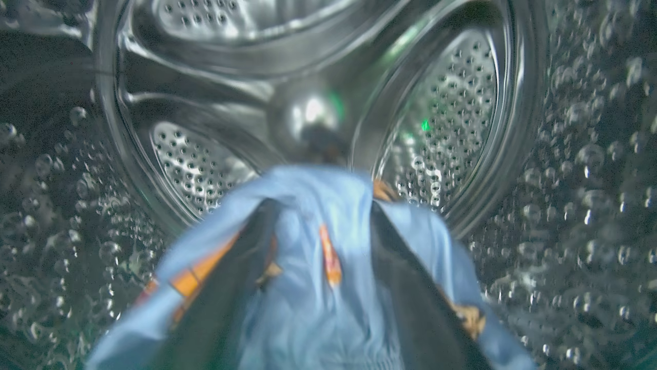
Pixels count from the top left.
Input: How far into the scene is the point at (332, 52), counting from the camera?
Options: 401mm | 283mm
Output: 283mm
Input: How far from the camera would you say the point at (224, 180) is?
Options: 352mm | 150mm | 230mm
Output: 352mm
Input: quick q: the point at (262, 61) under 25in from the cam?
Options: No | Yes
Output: Yes
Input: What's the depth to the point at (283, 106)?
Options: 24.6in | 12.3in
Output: 12.3in
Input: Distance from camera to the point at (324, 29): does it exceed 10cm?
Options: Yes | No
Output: Yes
